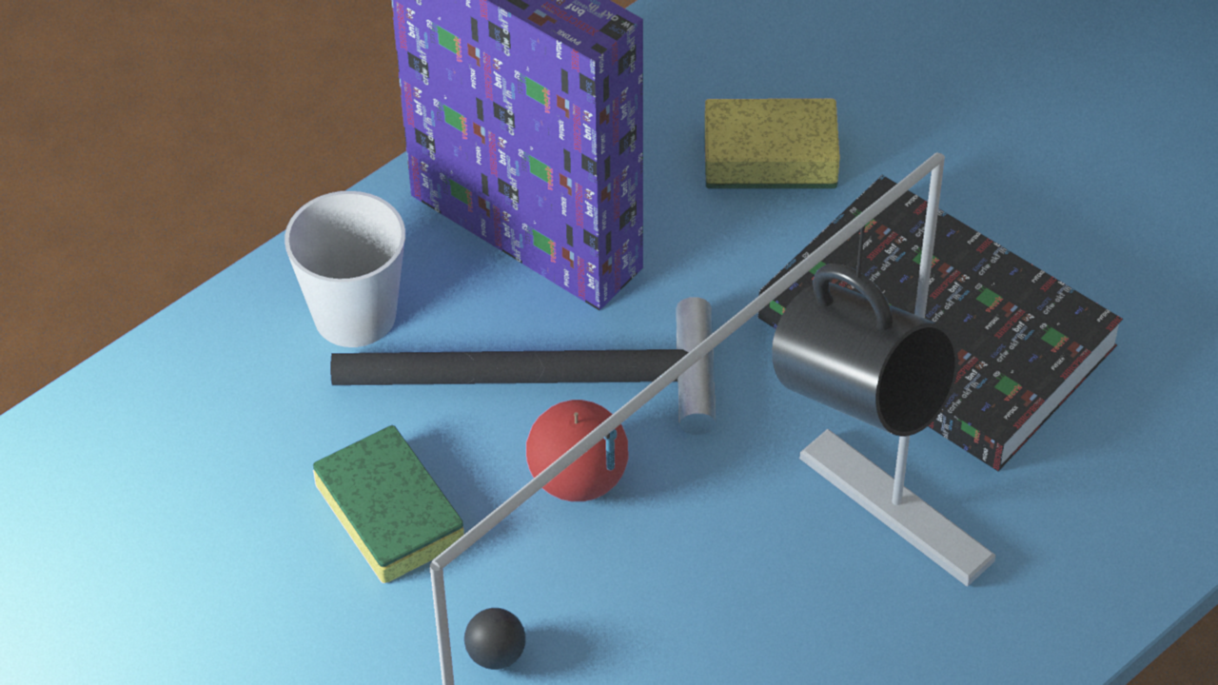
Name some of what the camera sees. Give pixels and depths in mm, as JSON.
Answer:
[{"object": "mug", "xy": [854, 350], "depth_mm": 1738}, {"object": "ball", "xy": [495, 638], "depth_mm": 1900}]

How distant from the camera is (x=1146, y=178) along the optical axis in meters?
2.21

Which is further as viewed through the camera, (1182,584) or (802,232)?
(802,232)

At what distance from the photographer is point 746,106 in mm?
2215

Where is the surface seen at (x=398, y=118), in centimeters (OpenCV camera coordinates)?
(-23.5, -25.0, 310.6)

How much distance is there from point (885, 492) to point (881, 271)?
0.629 feet

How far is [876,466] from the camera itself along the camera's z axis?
6.632 feet

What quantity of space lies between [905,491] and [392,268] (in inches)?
16.09

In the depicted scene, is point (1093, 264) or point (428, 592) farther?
point (1093, 264)

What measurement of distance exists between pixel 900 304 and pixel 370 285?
15.62 inches

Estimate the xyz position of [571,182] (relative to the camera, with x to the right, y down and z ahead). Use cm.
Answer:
(-2.7, -11.7, 203.6)

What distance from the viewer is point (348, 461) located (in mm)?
2010

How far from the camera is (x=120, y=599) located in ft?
6.46

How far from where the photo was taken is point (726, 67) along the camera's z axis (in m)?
2.29

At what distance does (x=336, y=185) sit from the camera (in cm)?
304.5

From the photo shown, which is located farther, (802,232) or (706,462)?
(802,232)

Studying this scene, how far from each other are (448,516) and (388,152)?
3.777ft

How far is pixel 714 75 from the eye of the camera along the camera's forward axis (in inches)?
89.92
